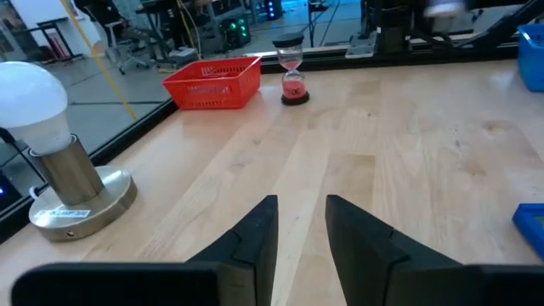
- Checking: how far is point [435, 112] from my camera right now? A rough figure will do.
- About 0.34m.
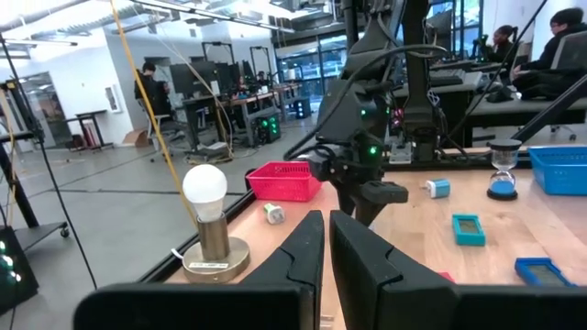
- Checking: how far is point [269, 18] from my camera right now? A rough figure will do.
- About 5.03m.
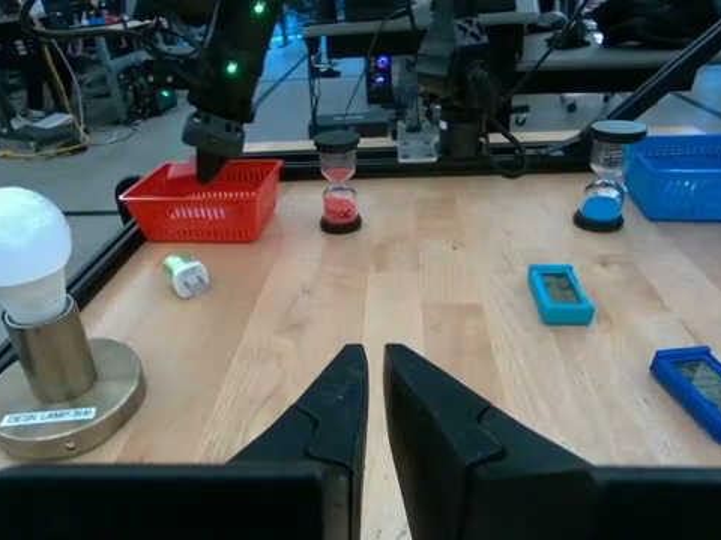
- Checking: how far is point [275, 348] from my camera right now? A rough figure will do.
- About 0.37m.
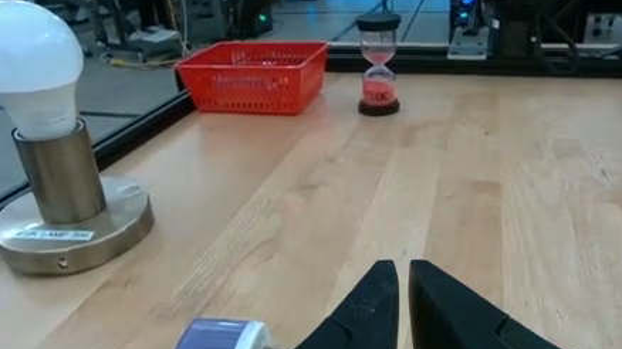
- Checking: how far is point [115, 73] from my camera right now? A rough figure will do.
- About 3.99m.
